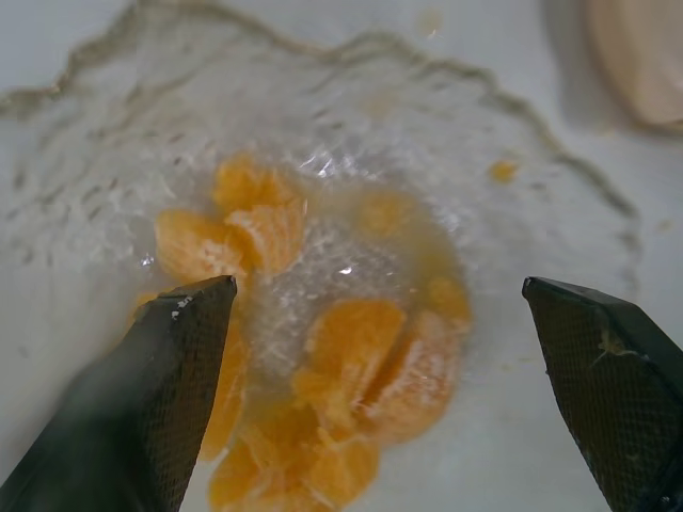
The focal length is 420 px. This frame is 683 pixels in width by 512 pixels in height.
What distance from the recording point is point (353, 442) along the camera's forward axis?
0.449 ft

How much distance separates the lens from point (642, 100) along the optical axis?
0.551ft

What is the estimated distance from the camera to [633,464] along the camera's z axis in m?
0.064

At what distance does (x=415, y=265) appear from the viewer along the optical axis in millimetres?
163

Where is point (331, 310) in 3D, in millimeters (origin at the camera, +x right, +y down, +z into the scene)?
(-3, 19, 150)

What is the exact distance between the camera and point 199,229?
132mm

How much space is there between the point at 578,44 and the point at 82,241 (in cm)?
19.9

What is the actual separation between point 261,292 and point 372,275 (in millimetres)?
42

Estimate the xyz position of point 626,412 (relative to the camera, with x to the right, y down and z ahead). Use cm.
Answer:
(4.6, 2.5, 6.6)

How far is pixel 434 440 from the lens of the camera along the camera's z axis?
17.0 centimetres

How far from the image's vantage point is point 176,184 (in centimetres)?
13.9

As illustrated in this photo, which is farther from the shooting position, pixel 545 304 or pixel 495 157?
pixel 495 157

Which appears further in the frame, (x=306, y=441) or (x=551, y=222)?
(x=551, y=222)

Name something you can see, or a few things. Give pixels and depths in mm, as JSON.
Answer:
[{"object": "segments", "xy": [353, 362], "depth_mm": 137}]

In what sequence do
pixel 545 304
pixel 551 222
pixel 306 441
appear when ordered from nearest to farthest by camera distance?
pixel 545 304, pixel 306 441, pixel 551 222

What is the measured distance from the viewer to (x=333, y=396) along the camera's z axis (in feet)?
0.444

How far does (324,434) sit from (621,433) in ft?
0.298

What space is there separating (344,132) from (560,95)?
9.1 centimetres
